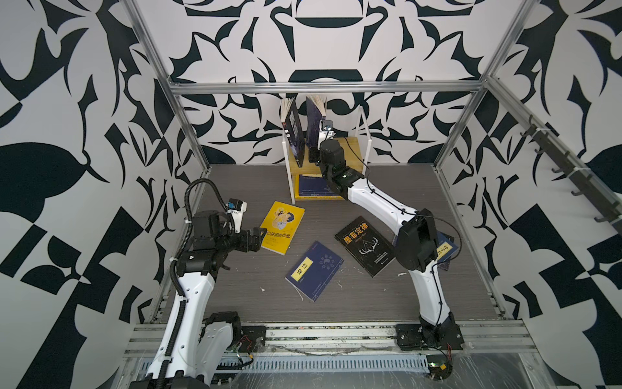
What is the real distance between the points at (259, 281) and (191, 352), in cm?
45.3
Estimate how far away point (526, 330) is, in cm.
77.5
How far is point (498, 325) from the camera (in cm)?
79.3
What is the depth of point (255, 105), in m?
1.04
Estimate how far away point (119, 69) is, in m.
0.72
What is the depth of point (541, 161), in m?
0.73
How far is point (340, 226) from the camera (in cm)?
99.8
